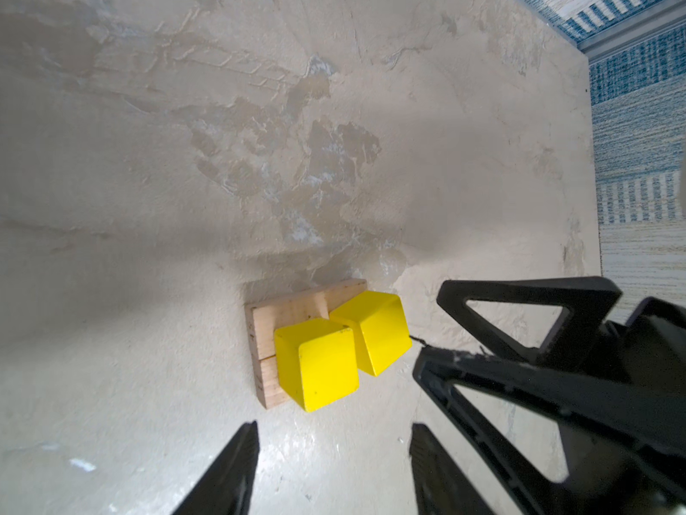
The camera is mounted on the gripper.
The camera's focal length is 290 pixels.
**Question:** Compute the depth of point column 444, row 391 in camera coordinates. Answer in mm.
**Answer:** The range from the camera to point column 444, row 391 is 117 mm.

**Question:** What depth would a depth sensor at the camera report for point column 203, row 444? Answer in mm.
**Answer:** Point column 203, row 444 has a depth from the camera of 145 mm.

**Question:** Looking at this photo, what's the depth of point column 263, row 358? Answer in mm.
**Answer:** Measured from the camera, point column 263, row 358 is 148 mm away.

**Question:** How much is the distance from point column 263, row 358 to point column 203, row 444? Answer in mm.
**Answer:** Point column 203, row 444 lies at a distance from point column 263, row 358 of about 48 mm.

**Question:** How far does point column 278, row 487 lie from the point of view of this shot? Answer in mm.
**Answer:** The camera sees point column 278, row 487 at a depth of 168 mm.

**Question:** Point column 12, row 359 is it farther from camera than point column 509, row 66?
**Answer:** Nope.

**Question:** Depth of point column 481, row 176 from the viewer? Answer in mm.
**Answer:** Point column 481, row 176 is at a depth of 289 mm.

**Question:** Could you tell me how far apart point column 12, row 359 and point column 444, row 391 really are? Answer in mm.
**Answer:** The estimated distance from point column 444, row 391 to point column 12, row 359 is 167 mm.

